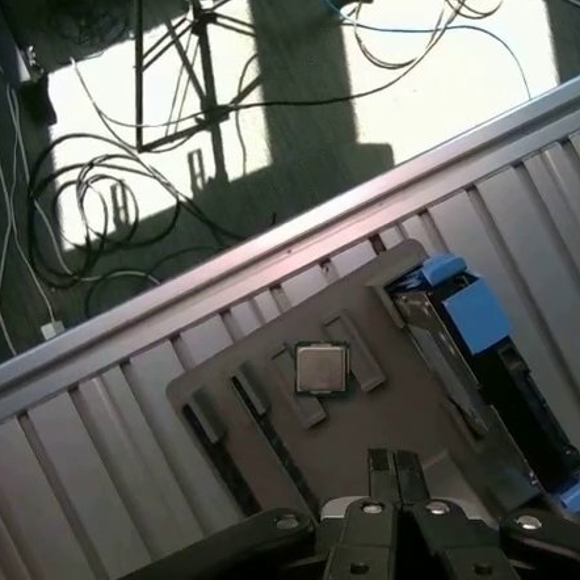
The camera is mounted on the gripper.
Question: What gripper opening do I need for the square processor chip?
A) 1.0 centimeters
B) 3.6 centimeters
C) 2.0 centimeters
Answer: B) 3.6 centimeters

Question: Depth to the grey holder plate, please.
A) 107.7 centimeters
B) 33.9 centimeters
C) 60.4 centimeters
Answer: B) 33.9 centimeters

